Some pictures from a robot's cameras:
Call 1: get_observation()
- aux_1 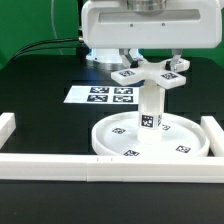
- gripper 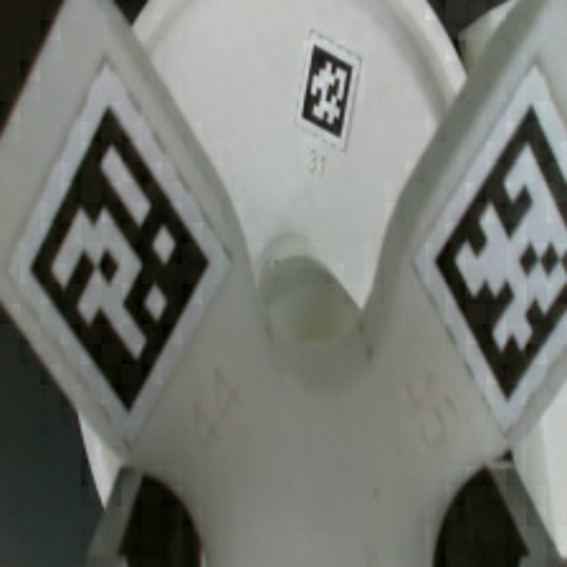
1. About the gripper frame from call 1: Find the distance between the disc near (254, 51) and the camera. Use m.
The z-distance from the camera to the disc near (254, 51) is 0.187 m.
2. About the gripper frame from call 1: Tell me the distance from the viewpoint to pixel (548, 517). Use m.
The camera depth at pixel (548, 517) is 0.193 m.
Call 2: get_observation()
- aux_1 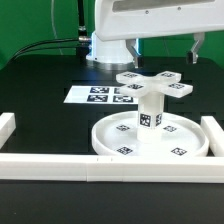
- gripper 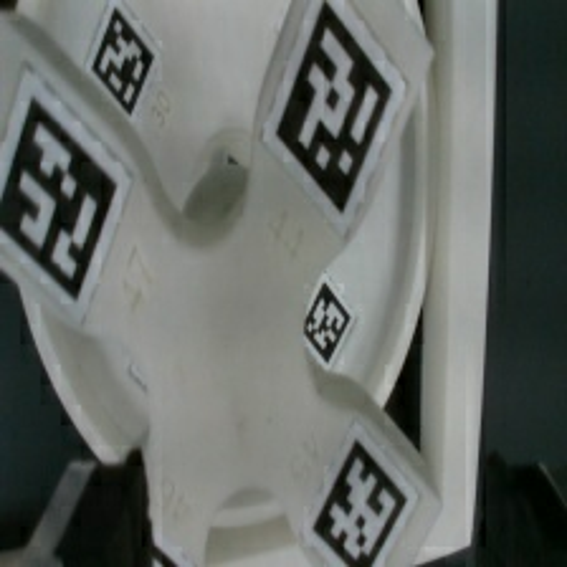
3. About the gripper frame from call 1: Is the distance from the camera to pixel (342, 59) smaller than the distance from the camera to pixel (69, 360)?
no
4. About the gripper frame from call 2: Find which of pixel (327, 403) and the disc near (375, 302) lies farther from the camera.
Between the disc near (375, 302) and pixel (327, 403), the one that lies farther from the camera is the disc near (375, 302).
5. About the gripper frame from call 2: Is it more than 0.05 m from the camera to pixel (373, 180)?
yes
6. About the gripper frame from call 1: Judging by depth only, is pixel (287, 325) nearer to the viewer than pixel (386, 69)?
yes
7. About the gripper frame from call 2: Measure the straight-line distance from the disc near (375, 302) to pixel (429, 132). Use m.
Taking depth into account, the disc near (375, 302) and pixel (429, 132) are 0.059 m apart.
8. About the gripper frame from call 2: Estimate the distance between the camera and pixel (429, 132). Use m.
Measured from the camera, pixel (429, 132) is 0.194 m away.
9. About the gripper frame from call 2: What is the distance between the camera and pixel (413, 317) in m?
Measured from the camera, pixel (413, 317) is 0.213 m away.
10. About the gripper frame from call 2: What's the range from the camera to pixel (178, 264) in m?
The camera depth at pixel (178, 264) is 0.096 m.
